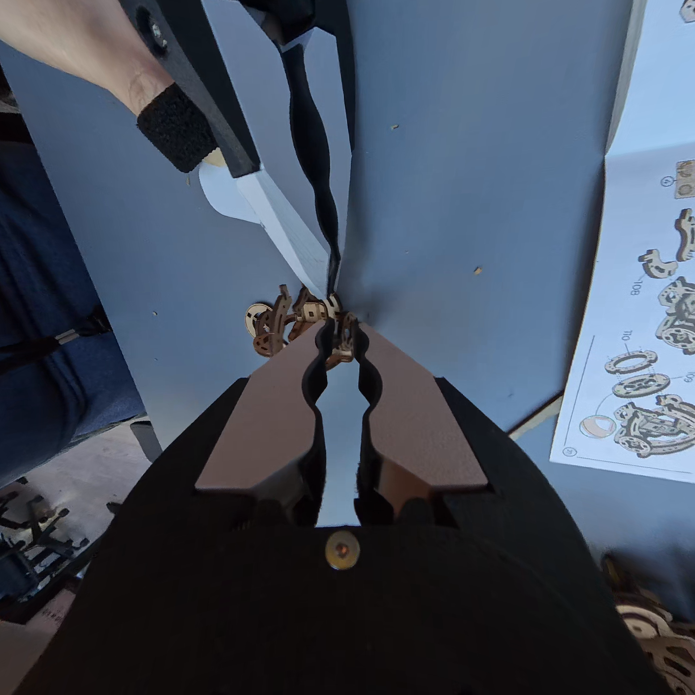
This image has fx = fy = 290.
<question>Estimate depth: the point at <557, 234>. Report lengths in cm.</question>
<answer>About 13.0 centimetres.</answer>
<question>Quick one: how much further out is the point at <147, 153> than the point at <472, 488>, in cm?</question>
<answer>About 12.2 centimetres.</answer>
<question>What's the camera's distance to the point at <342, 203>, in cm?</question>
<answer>About 13.4 centimetres.</answer>
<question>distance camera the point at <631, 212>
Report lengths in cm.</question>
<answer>About 11.2 centimetres.</answer>
